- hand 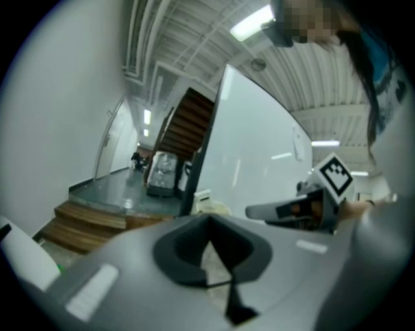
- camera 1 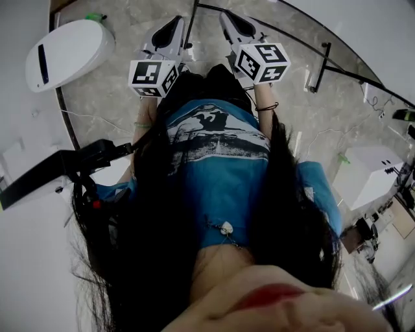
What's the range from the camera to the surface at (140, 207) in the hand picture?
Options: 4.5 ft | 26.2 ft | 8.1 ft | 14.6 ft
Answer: 4.5 ft
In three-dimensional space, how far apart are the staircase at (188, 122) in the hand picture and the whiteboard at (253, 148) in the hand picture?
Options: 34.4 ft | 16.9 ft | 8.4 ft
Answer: 8.4 ft
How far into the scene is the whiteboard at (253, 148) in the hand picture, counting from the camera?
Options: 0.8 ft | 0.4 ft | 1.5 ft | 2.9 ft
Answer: 1.5 ft
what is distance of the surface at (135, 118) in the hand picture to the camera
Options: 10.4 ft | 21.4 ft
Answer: 10.4 ft
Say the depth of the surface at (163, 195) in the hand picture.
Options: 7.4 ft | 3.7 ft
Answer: 7.4 ft
